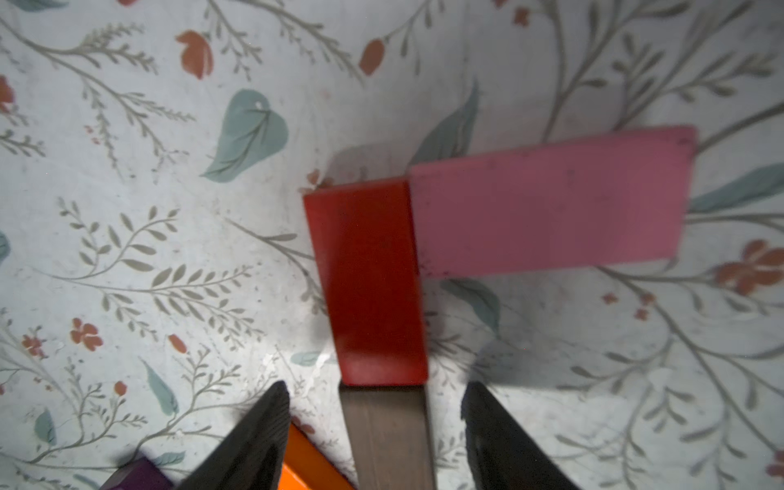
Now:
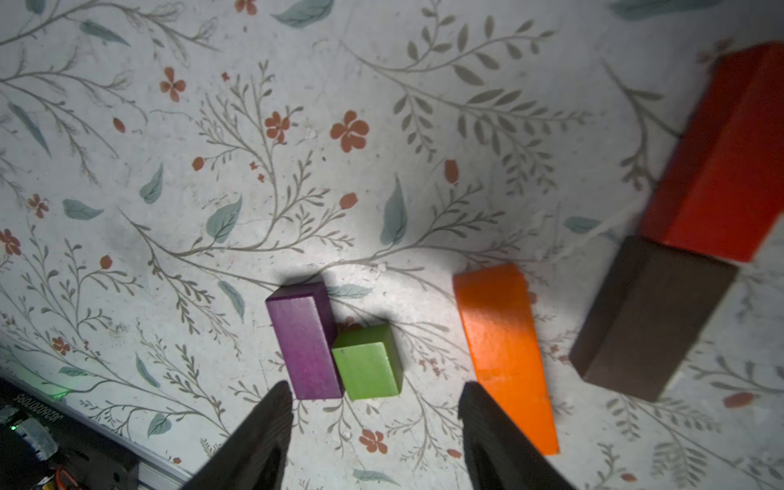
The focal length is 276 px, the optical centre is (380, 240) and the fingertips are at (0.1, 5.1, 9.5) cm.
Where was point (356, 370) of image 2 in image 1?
out of view
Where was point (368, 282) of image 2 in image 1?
[178, 448]
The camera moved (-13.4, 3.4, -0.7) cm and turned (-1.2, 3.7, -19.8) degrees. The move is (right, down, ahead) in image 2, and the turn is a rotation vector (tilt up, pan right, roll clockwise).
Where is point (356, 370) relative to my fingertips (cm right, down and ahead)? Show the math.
Same point in image 1: out of view, so can't triangulate
Estimated depth ≈ 14.1 cm
Right of the camera ≈ -1.3 cm
Down from the camera ≈ 6.2 cm
Offset = (right, down, depth) - fingertips = (-1.3, 6.2, 14.1) - (0.1, 5.1, 9.5) = (-1.4, 1.1, 4.6) cm
Between the fingers? no
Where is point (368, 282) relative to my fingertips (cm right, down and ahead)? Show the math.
Same point in image 1: (178, 448)
Lens distortion: small
Corrected for the turn = (178, 448) rotated by (1.2, -3.7, 19.8) degrees = (91, 364)
Shift in x = 91 - 368 = -277 px
Pixels from centre = 91 - 380 = -289 px
Depth = (focal length * move right - pixels from centre * move ahead) / shift = (276 * (-13.4) - (-289) * (-0.7)) / (-277) = (-3698.4 - 202.3) / (-277) = -3900.7 / (-277) = 14.1 cm
Right of the camera = (x - centre x) * depth / focal length = (368 - 380) * 14.1 / 276 = -0.6 cm
Down from the camera = (y - centre y) * depth / focal length = (282 - 240) * 14.1 / 276 = 2.1 cm
Offset = (right, down, depth) - fingertips = (-0.6, 2.1, 14.1) - (0.1, 5.1, 9.5) = (-0.7, -3.0, 4.6) cm
Between the fingers? no
